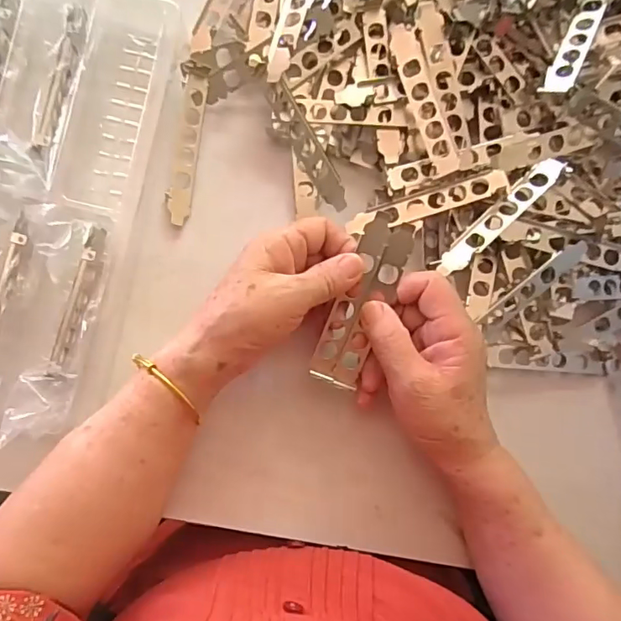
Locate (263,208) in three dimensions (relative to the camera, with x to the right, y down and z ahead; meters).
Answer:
(-0.040, -0.080, 0.398)

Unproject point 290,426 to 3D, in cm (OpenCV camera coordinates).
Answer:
(-1.7, 9.4, 37.2)

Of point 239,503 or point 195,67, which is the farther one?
point 195,67

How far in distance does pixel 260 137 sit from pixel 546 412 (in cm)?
32.8

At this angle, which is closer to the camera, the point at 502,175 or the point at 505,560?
the point at 505,560

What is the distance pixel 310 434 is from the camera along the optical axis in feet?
1.221

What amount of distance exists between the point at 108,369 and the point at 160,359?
78mm

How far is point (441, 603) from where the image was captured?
0.318m

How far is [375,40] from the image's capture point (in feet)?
1.346

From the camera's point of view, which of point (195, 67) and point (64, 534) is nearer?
point (64, 534)

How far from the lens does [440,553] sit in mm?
373

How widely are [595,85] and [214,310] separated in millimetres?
323

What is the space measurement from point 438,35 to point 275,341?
0.263 metres

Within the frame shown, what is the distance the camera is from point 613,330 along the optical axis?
0.423m

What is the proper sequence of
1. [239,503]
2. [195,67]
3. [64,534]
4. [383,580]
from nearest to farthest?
1. [64,534]
2. [383,580]
3. [239,503]
4. [195,67]

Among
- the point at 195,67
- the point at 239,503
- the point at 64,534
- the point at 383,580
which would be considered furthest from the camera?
the point at 195,67

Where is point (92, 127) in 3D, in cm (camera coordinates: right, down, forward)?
(-17.5, -14.4, 38.1)

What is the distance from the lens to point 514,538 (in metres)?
0.332

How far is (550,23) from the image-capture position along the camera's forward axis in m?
0.435

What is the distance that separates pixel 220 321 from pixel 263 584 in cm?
17.7

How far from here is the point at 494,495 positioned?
33.1cm

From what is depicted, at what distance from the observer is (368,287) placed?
349 millimetres

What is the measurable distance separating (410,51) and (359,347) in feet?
0.746
